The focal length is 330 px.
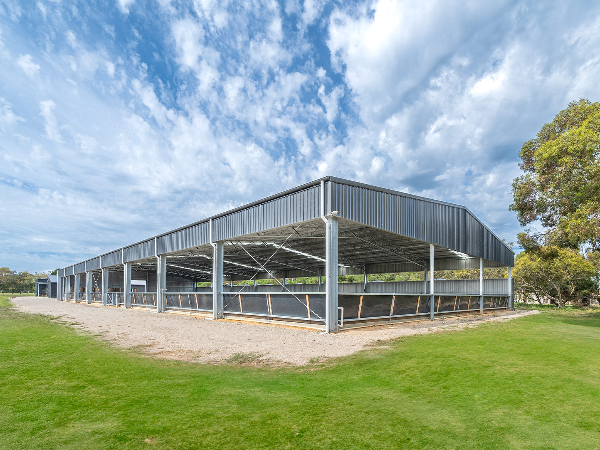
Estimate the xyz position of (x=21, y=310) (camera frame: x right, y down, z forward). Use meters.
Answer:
(-22.24, 6.91, 26.55)

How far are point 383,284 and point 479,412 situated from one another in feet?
94.1

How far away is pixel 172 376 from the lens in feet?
20.7

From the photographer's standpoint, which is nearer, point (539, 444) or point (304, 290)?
point (539, 444)

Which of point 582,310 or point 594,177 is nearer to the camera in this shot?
point 594,177

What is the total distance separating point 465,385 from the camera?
5.71 metres

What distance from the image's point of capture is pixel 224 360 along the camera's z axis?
7916 mm

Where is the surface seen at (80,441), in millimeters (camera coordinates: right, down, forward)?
(-2378, 2359, 3556)

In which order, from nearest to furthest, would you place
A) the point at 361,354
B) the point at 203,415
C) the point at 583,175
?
the point at 203,415 → the point at 361,354 → the point at 583,175

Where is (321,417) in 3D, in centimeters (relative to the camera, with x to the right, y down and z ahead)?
(27, 249, 422)

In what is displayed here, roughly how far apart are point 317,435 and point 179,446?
58.8 inches

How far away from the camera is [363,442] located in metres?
3.52

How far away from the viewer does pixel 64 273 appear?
2125 inches

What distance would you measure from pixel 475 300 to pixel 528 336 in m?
11.2

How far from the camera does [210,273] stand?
42.5 metres

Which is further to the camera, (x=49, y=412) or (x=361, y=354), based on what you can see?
(x=361, y=354)

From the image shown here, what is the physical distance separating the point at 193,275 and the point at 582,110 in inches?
1778

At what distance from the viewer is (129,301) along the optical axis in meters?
31.0

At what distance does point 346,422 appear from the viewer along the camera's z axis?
4071mm

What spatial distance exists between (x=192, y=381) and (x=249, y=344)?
433cm

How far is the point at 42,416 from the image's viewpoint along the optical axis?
169 inches

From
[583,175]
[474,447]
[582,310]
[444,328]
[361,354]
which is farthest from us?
[582,310]

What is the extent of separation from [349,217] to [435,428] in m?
10.5
